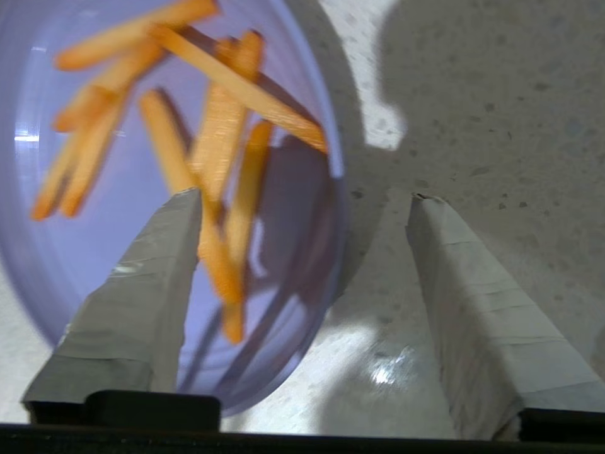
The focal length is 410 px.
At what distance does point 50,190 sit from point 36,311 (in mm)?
66

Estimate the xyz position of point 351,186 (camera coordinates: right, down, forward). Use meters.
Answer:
(0.017, -0.015, 0.152)

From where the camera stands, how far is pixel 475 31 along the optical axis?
0.415 feet

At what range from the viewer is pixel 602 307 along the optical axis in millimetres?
129

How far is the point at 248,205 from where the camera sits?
0.530 ft

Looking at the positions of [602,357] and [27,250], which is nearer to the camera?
[602,357]

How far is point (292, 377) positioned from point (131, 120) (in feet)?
0.44

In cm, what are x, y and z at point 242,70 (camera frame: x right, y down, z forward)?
(-2.3, -5.9, 15.3)

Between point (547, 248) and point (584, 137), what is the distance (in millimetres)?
34

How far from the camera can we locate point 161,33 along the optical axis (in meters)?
0.16

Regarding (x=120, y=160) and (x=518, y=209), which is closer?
(x=518, y=209)

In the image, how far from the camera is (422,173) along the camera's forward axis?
141 mm

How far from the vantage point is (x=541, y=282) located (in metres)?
0.13

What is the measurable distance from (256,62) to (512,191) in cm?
9.9

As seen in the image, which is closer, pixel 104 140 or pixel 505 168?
pixel 505 168

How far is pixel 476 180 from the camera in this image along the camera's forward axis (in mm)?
135

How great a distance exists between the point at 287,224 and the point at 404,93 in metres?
0.06

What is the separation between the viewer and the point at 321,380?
0.17 meters

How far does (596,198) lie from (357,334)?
89 mm

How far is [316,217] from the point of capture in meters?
0.15

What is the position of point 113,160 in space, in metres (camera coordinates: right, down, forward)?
(-0.091, -0.032, 0.187)
